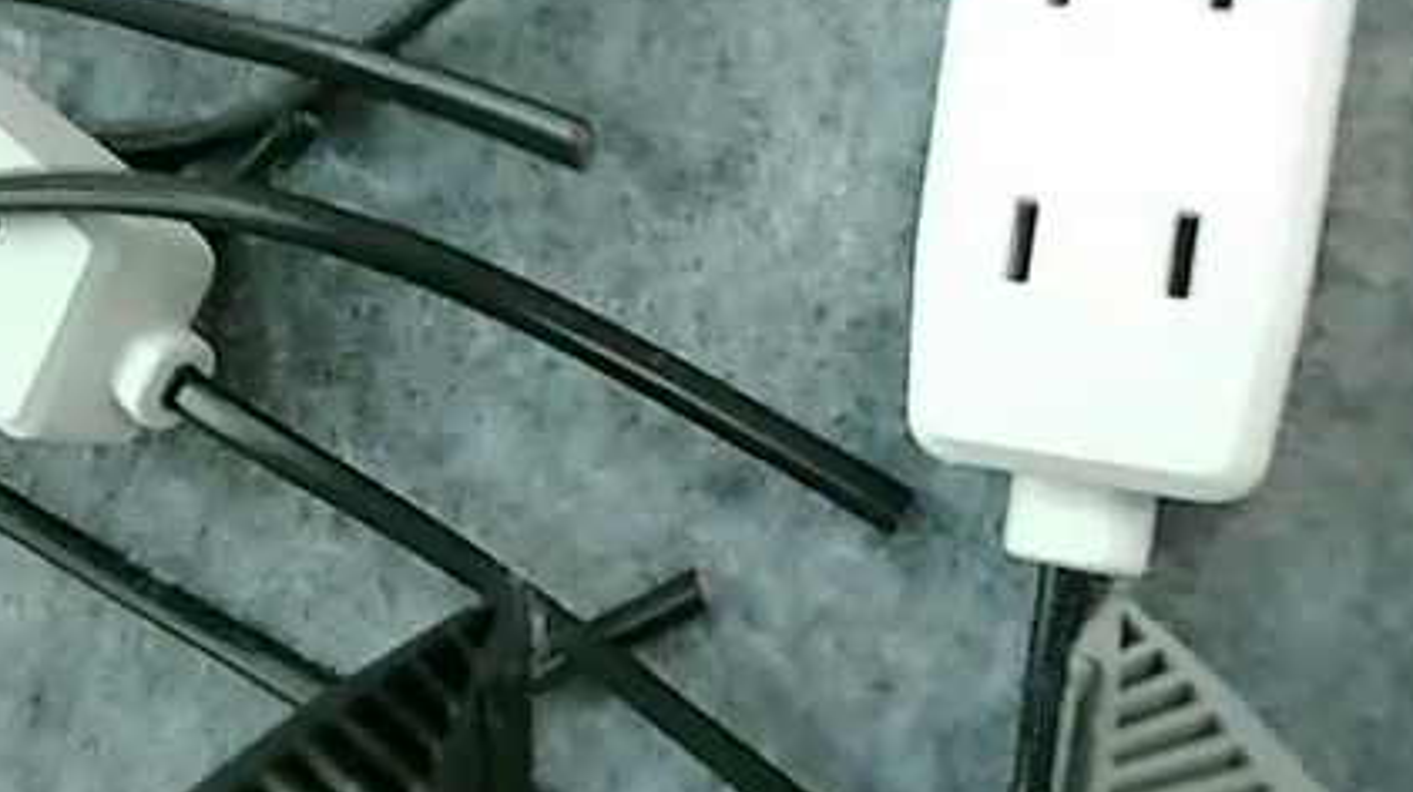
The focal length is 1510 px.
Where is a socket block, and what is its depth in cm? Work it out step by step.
Location: (1139, 172)
Opposite edges: (923, 173), (1322, 230)
Apparent size = √((1322 − 923)² + (230 − 173)²) = 403 px
Real size ≈ 3.0 cm
Distance = focal length × real size / apparent size = 1510 × 3.0 / 403 = 11.2 cm
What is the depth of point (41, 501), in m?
0.196
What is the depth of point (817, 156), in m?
0.149
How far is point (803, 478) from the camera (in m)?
0.142
